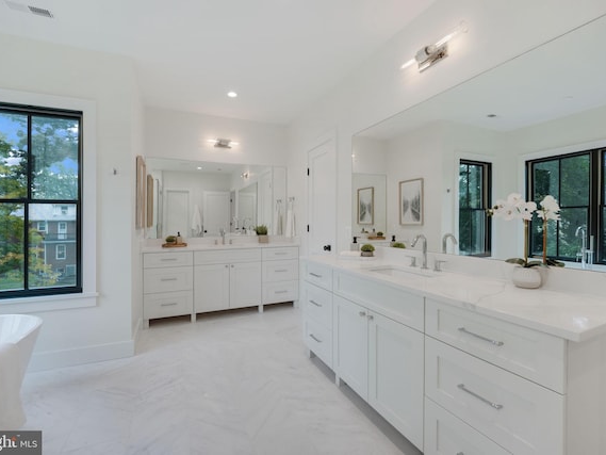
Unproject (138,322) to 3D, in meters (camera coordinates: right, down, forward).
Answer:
(-1.82, 1.05, 3.36)

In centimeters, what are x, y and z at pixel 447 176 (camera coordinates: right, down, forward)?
(98, -34, 198)

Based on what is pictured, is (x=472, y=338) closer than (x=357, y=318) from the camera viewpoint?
Yes

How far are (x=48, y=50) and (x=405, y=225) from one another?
3.29m

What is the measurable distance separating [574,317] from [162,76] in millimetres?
3676

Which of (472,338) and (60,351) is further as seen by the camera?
(60,351)

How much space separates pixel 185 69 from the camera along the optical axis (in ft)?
9.77

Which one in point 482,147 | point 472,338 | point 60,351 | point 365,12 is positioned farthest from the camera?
point 60,351

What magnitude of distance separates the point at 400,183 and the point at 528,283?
1.15m

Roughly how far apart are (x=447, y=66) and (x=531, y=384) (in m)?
1.85

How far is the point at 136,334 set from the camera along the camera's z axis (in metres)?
3.16

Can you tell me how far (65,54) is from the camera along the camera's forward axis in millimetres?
2582

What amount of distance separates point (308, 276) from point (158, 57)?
2425mm

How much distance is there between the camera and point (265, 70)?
300 centimetres

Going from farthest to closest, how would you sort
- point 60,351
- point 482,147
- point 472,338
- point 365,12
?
point 60,351 → point 365,12 → point 482,147 → point 472,338

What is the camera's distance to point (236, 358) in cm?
268

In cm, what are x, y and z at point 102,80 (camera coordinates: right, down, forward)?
(-178, -131, 269)

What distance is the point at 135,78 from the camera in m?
3.05

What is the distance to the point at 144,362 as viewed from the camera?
104 inches

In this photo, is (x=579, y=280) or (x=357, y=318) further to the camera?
(x=357, y=318)

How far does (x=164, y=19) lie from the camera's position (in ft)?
7.40

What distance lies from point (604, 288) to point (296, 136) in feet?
11.9

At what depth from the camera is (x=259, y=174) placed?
4.46m
